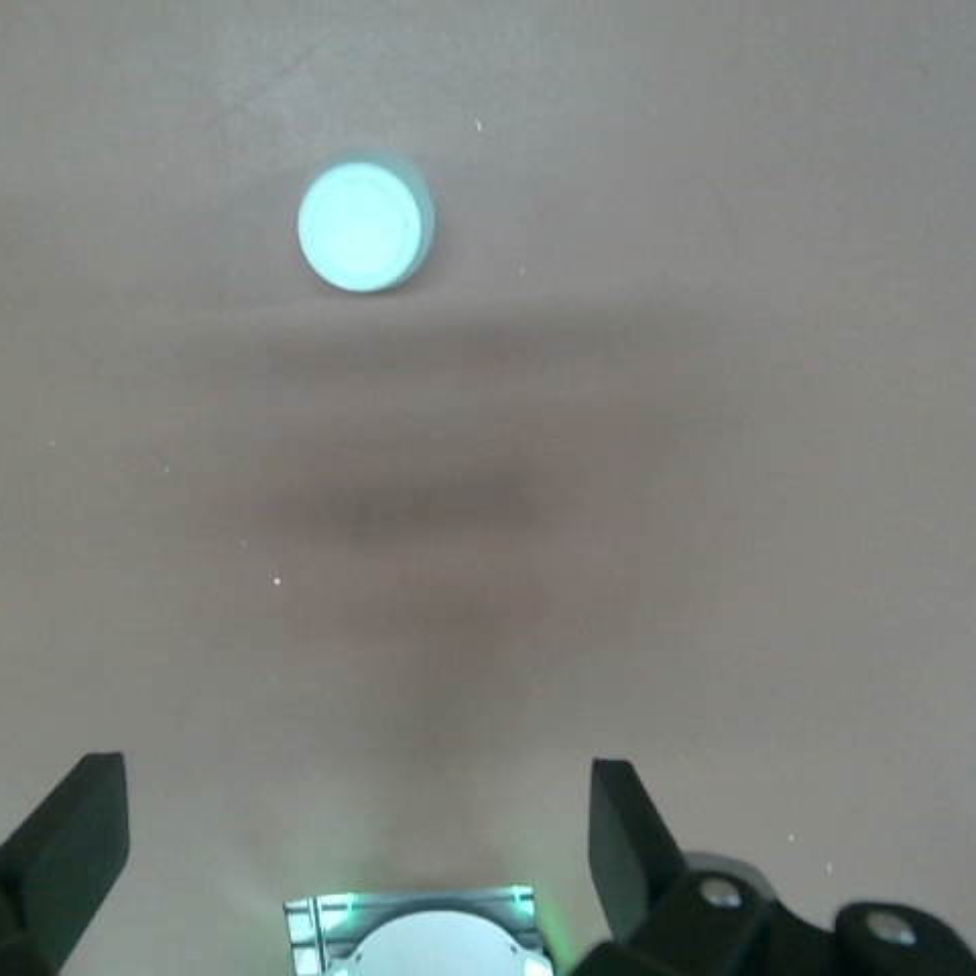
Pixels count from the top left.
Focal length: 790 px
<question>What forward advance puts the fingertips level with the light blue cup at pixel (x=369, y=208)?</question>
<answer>21.2cm</answer>
